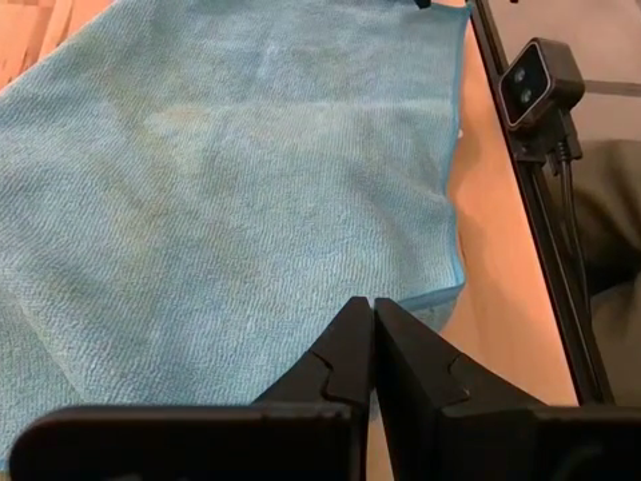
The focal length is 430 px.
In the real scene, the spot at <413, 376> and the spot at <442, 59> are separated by 0.320 meters, point to point.
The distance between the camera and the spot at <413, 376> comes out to 0.067 meters.
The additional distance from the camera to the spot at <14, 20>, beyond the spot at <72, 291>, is 0.087 meters.
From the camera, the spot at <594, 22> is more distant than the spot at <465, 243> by 1.521 meters.
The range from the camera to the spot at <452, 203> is 0.281 meters.
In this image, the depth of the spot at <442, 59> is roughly 0.332 meters.
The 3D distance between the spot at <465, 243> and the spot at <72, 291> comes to 0.221 meters.
